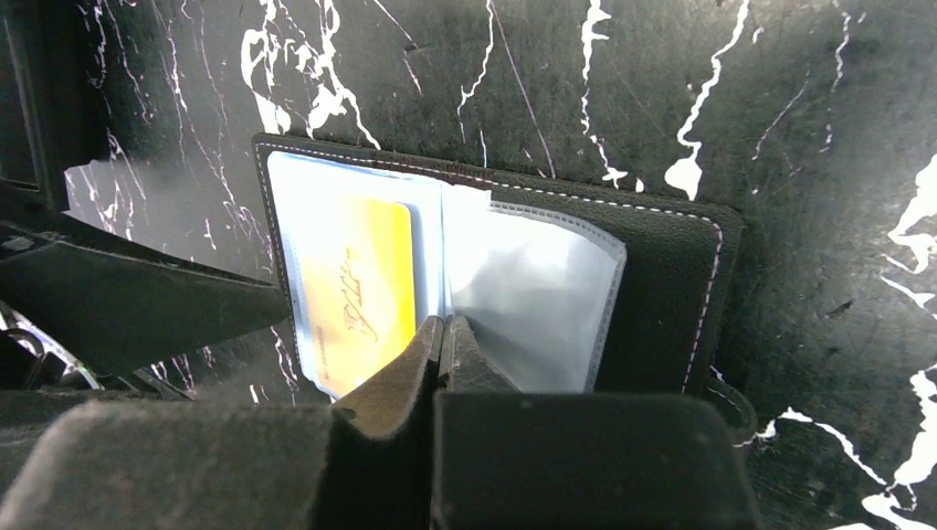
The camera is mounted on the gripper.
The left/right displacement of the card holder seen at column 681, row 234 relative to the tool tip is 0.053 m to the right.
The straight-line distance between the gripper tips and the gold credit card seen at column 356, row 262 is 0.036 m.
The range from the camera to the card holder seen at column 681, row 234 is 0.103 m.
